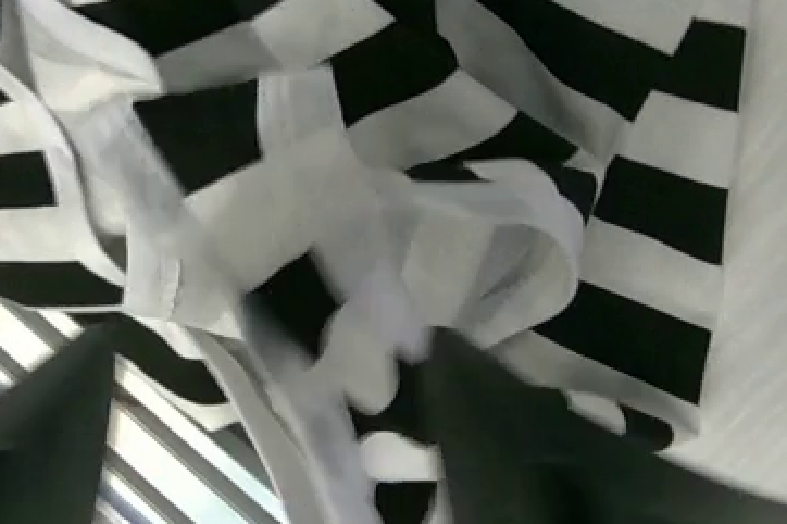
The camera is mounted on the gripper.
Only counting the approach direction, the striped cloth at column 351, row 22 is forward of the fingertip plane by 9.5 cm.
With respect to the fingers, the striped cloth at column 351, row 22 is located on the right.
